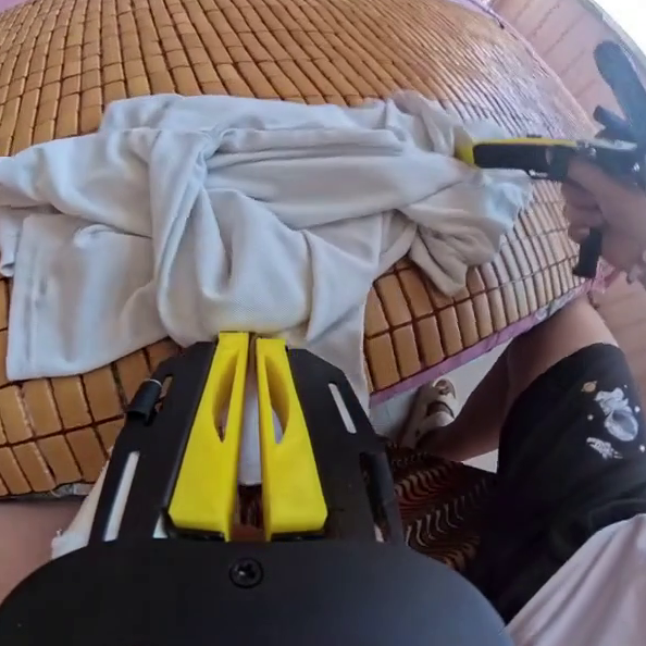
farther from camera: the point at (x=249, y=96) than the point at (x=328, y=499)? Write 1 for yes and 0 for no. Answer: 1
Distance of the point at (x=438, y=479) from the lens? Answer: 394 millimeters
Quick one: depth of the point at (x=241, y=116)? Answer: 205 millimeters
